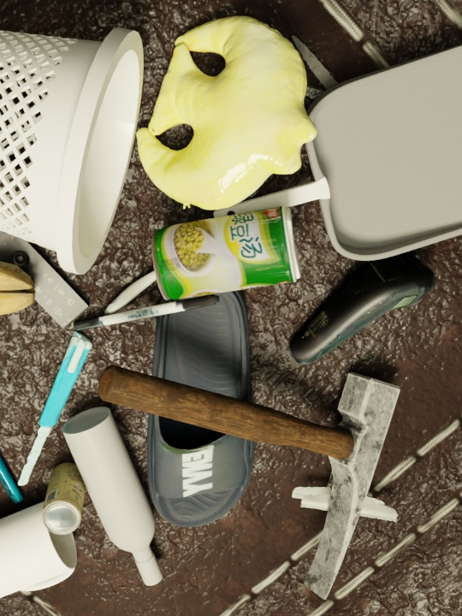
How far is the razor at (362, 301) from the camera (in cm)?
74.9
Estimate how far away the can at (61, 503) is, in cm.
78.5
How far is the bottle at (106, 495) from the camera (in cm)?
80.2
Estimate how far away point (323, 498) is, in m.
0.785
